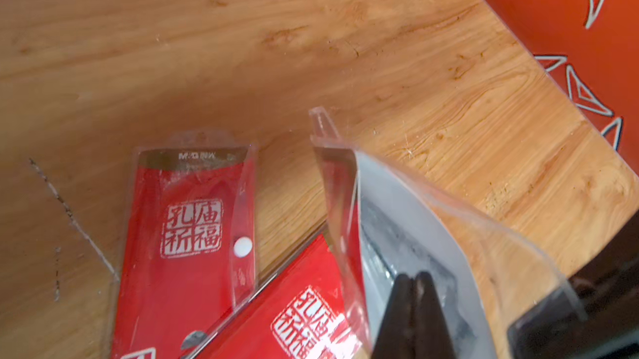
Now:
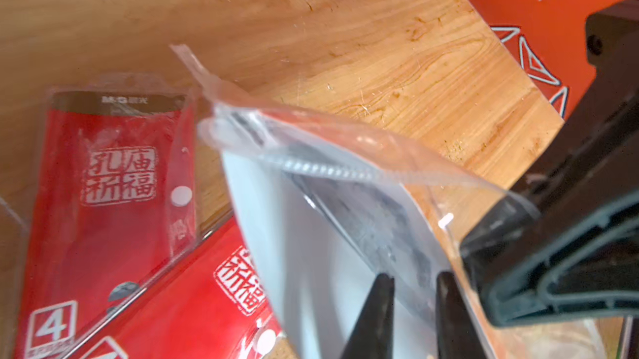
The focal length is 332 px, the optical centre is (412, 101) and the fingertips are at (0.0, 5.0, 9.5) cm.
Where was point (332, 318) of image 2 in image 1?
out of view
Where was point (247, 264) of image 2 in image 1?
[300, 316]
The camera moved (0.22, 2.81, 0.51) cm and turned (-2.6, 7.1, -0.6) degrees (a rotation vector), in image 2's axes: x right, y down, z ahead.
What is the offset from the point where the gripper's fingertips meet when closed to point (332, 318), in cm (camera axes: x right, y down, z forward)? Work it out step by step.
In image 1: out of view, so can't triangulate
Depth by eye: about 10.6 cm
Right of the camera: about -2.6 cm
Down from the camera: about 6.5 cm
Offset = (right, down, depth) - fingertips = (-2.6, 6.5, 10.6) - (0.0, 5.0, 9.5) = (-2.6, 1.5, 1.1) cm
Would the fingertips close on that exact spot? maybe
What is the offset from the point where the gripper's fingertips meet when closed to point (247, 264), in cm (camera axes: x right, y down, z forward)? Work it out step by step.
In image 1: (300, 316)
Lens distortion: small, but non-square pixels can throw off triangulation
Depth by eye: about 22.7 cm
Right of the camera: about -11.3 cm
Down from the camera: about 10.5 cm
Offset = (right, down, depth) - fingertips = (-11.3, 10.5, 22.7) - (0.0, 5.0, 9.5) = (-11.3, 5.5, 13.2) cm
Would the fingertips close on that exact spot? no
